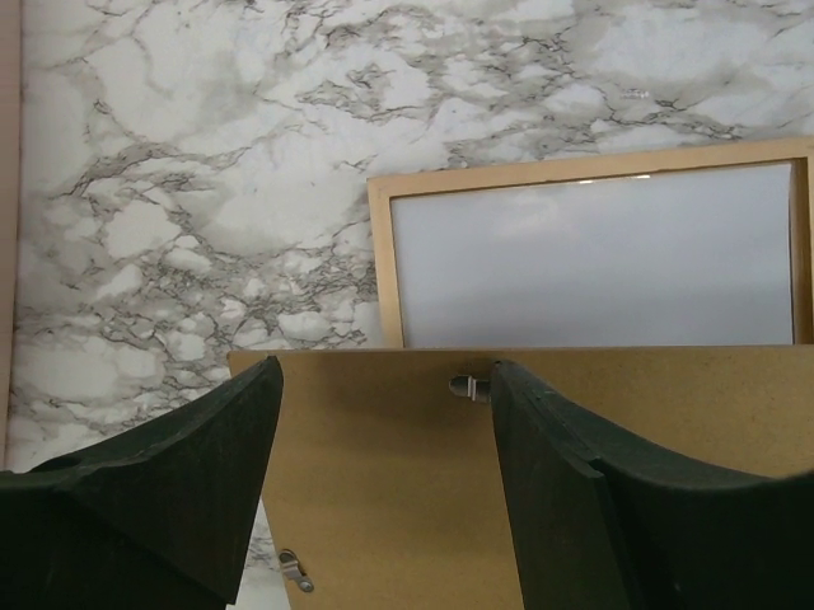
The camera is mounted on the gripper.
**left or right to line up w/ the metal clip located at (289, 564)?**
left

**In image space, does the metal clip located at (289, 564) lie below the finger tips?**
yes

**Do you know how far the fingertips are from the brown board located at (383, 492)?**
0.064 m

